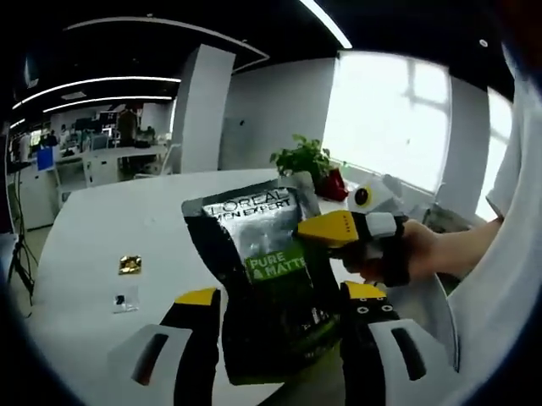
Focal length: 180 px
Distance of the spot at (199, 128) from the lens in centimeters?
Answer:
259 centimetres
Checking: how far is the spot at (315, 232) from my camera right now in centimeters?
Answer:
12 centimetres
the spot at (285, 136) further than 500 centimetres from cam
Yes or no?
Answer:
no
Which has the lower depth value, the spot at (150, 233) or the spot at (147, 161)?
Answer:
the spot at (150, 233)
